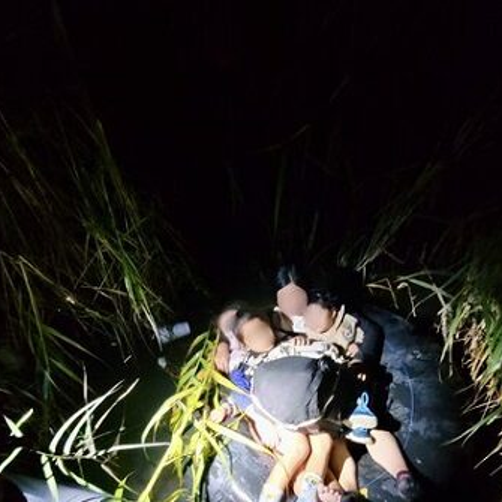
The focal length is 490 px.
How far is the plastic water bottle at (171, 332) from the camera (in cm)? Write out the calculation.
Edge pixels: (157, 337), (190, 326)
Physical size ≈ 12.9 cm
Apparent size = √((190 - 157)² + (337 - 326)²) = 35 px
Distance = focal length × physical size / apparent size = 490 × 12.9 / 35 = 180.6 cm
